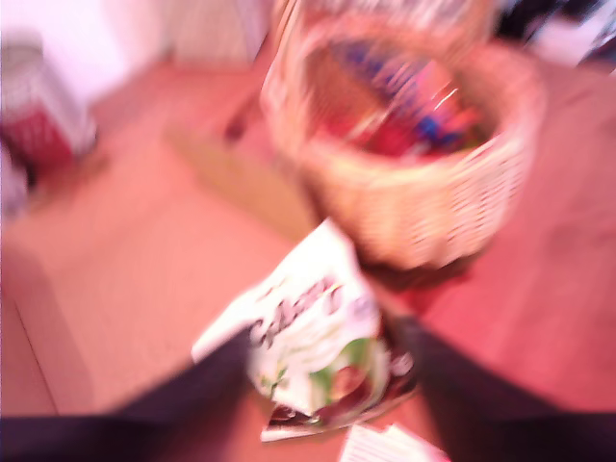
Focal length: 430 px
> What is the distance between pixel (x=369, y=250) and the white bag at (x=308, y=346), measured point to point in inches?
4.3 inches.
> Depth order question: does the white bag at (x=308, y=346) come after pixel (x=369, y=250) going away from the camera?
No.
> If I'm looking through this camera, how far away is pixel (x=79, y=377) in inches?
11.1 inches.
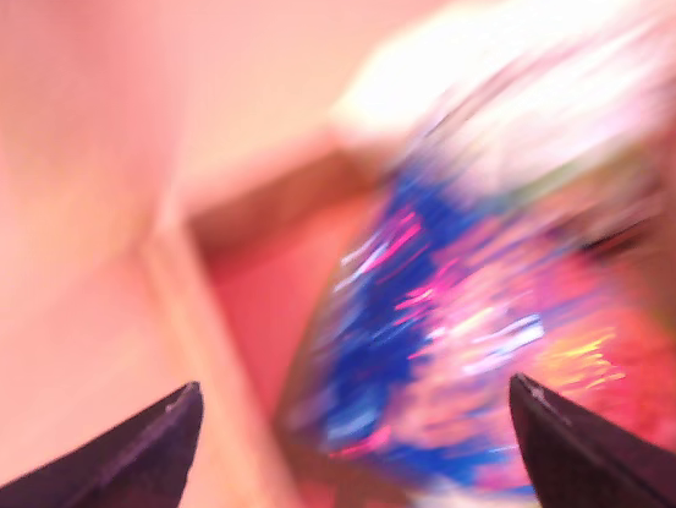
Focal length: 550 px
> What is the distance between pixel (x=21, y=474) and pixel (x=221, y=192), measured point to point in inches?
5.9 inches.
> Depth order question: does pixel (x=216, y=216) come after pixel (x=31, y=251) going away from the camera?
No.
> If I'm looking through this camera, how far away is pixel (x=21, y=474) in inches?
9.4 inches.
